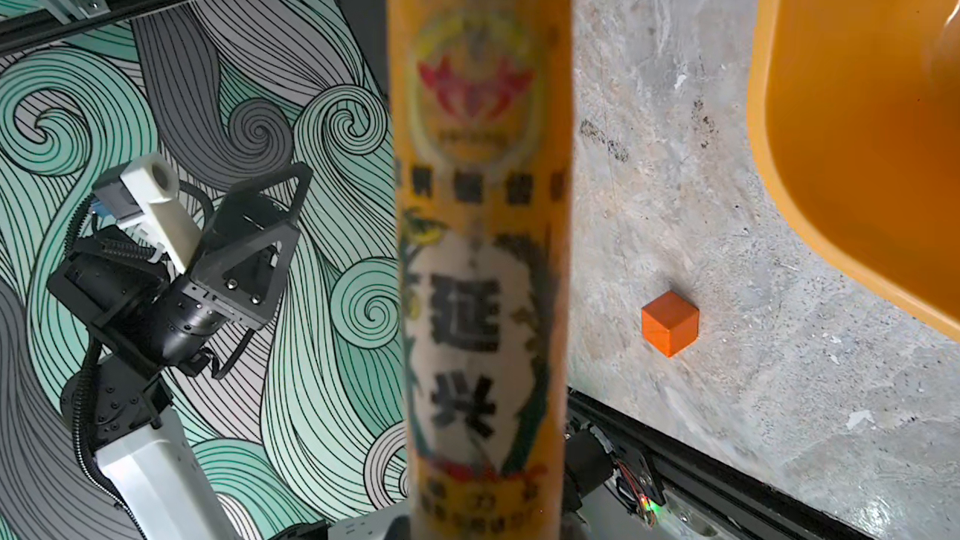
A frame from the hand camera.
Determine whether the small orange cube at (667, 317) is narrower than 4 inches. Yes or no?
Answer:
yes
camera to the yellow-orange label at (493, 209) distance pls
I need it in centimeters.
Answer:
4.9 centimeters
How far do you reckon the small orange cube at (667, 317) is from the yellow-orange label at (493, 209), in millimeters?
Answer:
342 millimeters
